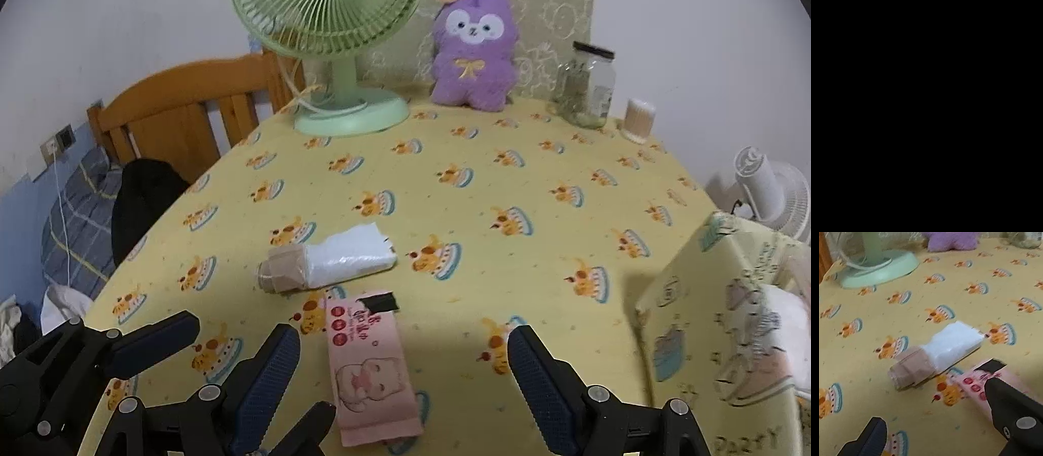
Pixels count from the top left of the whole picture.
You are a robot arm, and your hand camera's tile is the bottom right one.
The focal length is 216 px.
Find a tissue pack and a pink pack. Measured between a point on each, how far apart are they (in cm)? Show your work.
Tissue pack: at (939, 353), depth ≈ 18.7 cm
Pink pack: at (974, 388), depth ≈ 17.1 cm
Offset across the image ≈ 4.0 cm
Depth offset = 18.7 - 17.1 = 1.6 cm
Distance = sqrt(offset across the image^2 + depth offset^2) = sqrt(4.0^2 + 1.6^2) = 4.3 cm
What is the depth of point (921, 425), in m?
0.159
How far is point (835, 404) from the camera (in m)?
0.174
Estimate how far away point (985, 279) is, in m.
0.335
